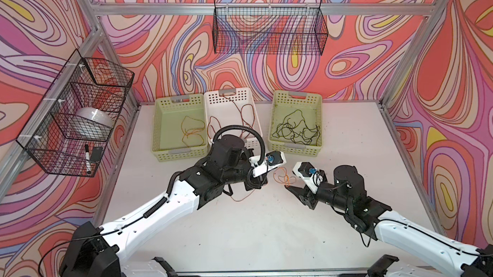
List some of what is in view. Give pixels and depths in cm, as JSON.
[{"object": "orange cable", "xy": [194, 134], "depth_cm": 109.7}]
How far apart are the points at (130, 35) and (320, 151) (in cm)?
86.3
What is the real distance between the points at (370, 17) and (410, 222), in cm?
77.1
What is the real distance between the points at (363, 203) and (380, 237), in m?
0.087
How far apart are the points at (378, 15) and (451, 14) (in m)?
0.223
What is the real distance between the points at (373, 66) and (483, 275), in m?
0.919
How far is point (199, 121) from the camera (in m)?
1.143
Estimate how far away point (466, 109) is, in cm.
81.2
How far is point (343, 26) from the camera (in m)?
1.014
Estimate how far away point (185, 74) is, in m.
1.162
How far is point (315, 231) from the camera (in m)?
0.863
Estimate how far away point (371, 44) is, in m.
1.074
